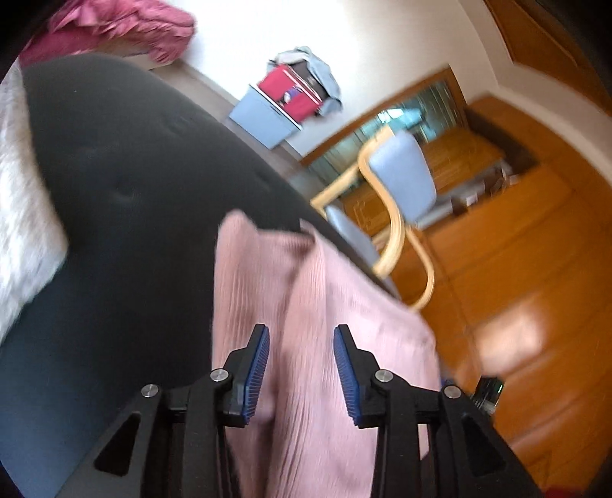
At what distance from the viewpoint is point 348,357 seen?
92 millimetres

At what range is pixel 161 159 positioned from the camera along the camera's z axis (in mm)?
159

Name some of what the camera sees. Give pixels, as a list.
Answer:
- pink ribbed knit garment (317, 306)
- white fluffy cloth (19, 199)

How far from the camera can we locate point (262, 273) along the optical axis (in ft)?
0.605

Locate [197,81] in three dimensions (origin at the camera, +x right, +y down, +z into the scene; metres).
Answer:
(-0.940, -1.674, 1.481)

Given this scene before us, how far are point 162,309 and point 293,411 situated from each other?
0.098 metres

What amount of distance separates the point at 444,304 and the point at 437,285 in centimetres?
14.7

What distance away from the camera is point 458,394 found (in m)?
0.061

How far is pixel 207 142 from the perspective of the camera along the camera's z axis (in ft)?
0.733

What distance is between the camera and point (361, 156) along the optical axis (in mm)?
711

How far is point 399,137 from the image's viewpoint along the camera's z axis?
0.667m

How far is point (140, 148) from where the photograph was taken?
0.469 ft

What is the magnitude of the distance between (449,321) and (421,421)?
1472mm

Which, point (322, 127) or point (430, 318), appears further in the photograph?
point (322, 127)

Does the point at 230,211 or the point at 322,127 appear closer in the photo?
the point at 230,211

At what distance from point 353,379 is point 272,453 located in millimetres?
83

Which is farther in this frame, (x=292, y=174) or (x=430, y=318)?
(x=292, y=174)

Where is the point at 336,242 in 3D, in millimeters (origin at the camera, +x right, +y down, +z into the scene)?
(54, -39, 373)
